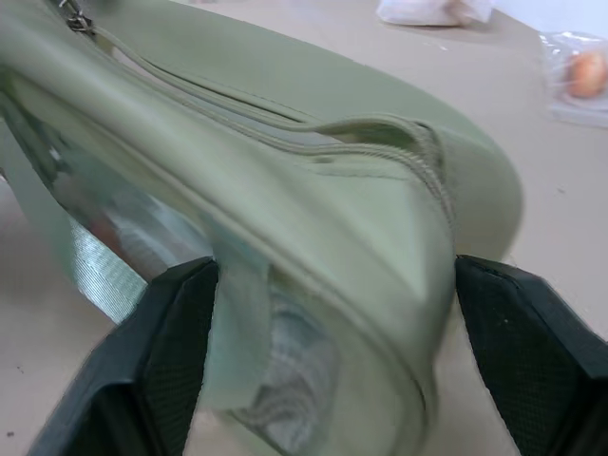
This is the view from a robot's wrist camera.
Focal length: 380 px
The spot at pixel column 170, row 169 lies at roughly 4 in from the camera.
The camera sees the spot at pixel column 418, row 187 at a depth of 4 in.
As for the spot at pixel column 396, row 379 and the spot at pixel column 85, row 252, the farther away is the spot at pixel column 85, row 252.
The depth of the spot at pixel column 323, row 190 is 4 in.
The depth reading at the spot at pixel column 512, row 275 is 3 in.
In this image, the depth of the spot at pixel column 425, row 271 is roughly 3 in.
